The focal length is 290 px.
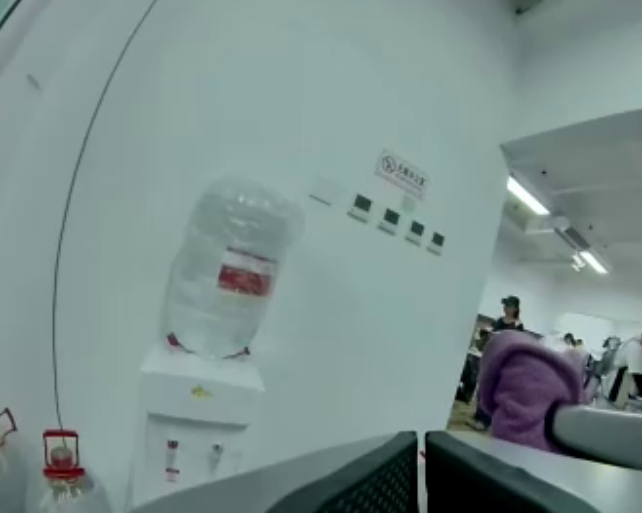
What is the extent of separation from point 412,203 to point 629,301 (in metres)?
5.525

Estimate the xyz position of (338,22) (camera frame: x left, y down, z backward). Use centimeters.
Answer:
(-1.2, -93.9, -105.9)

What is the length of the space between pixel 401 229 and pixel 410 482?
113.3 centimetres

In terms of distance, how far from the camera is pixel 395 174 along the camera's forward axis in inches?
45.35

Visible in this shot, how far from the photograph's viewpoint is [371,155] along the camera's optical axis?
1.117 metres

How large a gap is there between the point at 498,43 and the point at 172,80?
5.718 feet

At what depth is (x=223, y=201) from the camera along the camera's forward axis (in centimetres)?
72.2

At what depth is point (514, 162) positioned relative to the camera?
141.8 cm

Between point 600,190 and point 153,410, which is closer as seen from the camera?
point 153,410

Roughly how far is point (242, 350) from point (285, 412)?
350mm

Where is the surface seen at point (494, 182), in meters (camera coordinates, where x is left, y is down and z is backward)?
(-0.889, -0.422, -1.363)

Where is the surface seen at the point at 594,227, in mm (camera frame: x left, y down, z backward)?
(-4266, -618, -3400)

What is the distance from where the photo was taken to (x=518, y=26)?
4.917 ft

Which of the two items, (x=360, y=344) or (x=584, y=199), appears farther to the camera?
(x=584, y=199)

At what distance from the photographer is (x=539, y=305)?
3.931m

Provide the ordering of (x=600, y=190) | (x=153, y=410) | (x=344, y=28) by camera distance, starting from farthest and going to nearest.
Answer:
(x=600, y=190), (x=344, y=28), (x=153, y=410)

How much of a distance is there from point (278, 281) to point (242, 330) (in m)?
0.261

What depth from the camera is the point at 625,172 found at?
7.136 feet

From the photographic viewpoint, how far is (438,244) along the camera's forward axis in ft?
4.015

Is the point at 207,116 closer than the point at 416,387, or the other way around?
the point at 207,116

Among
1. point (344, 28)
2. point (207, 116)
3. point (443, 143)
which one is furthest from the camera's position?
point (443, 143)

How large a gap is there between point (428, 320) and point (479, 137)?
38.51 inches

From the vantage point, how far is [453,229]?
1256 millimetres
